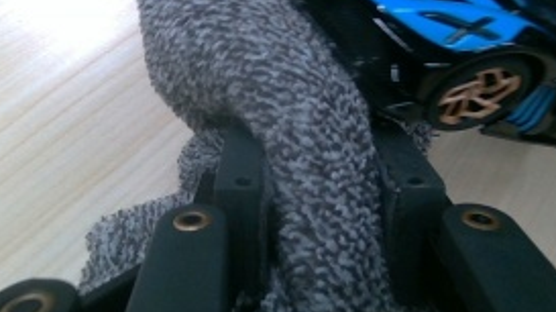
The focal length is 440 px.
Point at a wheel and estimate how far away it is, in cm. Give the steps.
Pixel: (483, 88)
Edges: (426, 108), (530, 78)
Span in pixels = sqrt((530 - 426)**2 + (108 - 78)**2) = 108 px
Physical span ~ 2.1 cm
Distance from the camera = focal length * physical span / span in pixels = 440 * 2.1 / 108 = 8.6 cm
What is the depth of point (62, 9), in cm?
23.1
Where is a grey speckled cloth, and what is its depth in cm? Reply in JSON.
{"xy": [241, 62], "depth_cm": 7.8}
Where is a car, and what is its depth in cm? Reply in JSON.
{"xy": [483, 25], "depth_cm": 7.8}
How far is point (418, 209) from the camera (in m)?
0.069
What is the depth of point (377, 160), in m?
0.079
